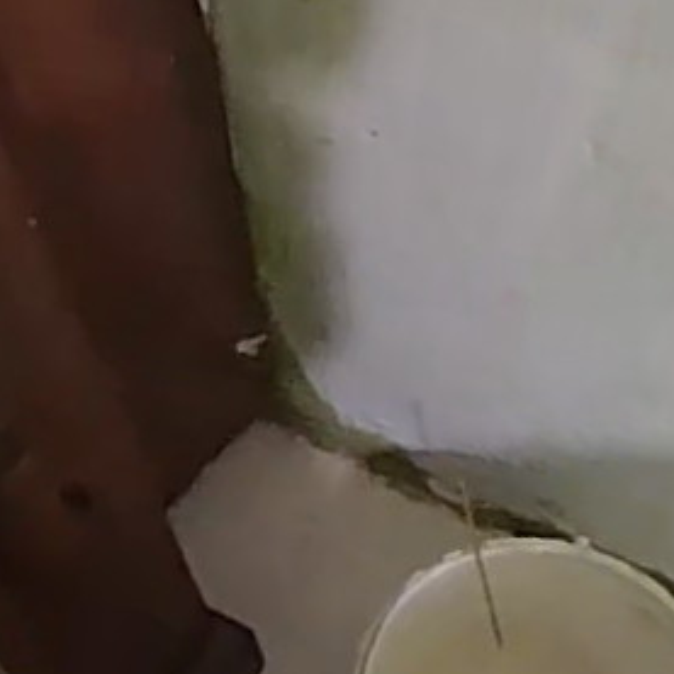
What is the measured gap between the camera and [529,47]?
0.593 m

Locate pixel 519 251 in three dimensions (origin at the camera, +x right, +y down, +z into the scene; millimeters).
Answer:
(95, -45, 717)

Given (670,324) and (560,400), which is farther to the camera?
(560,400)

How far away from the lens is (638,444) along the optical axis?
773 millimetres

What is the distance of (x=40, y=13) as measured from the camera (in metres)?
0.565

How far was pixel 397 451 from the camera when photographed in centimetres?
92.0

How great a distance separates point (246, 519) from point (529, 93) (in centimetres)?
39.7

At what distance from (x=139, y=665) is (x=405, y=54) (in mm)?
353

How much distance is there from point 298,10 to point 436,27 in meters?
0.072

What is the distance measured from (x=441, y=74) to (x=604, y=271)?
13.6 cm

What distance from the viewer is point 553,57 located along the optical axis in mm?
592

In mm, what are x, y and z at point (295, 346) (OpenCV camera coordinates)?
(-26, 6, 877)

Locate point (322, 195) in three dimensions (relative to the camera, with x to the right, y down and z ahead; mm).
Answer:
(-8, -78, 761)

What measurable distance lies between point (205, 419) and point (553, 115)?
13.32 inches

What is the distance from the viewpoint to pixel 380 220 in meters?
0.752

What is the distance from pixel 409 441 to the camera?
89.8 centimetres

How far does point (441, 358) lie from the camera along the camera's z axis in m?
0.822

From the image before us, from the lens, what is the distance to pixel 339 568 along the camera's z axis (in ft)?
3.012

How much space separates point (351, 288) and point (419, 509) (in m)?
0.188
